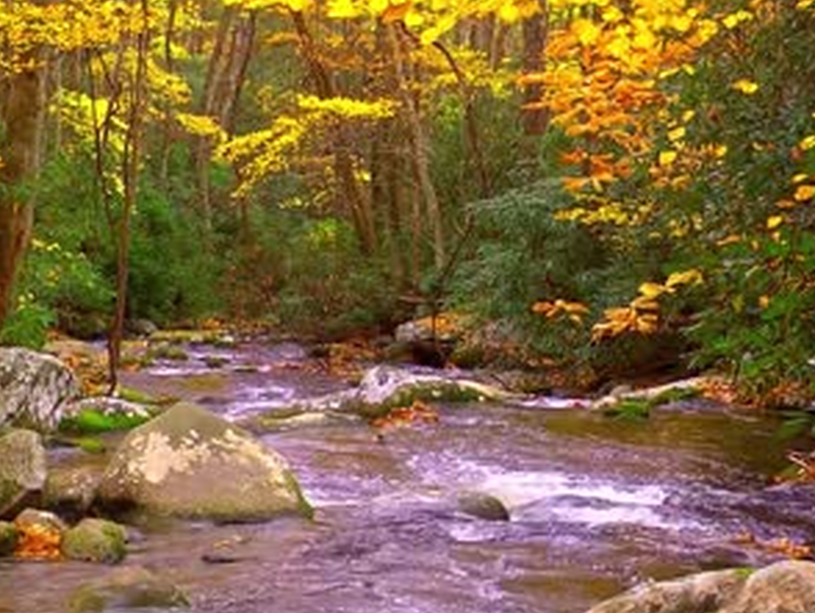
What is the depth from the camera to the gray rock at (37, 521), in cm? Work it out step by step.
Opposite edges: (13, 521), (69, 527)
Real size across the line of sight ≈ 37.6 cm
Size in pixels = √((69 - 13)² + (527 - 521)²) = 56 px
Focal length ≈ 1270 px
Distance = focal length · real size / size in pixels = 1270 · 37.6 / 56 = 852.7 cm
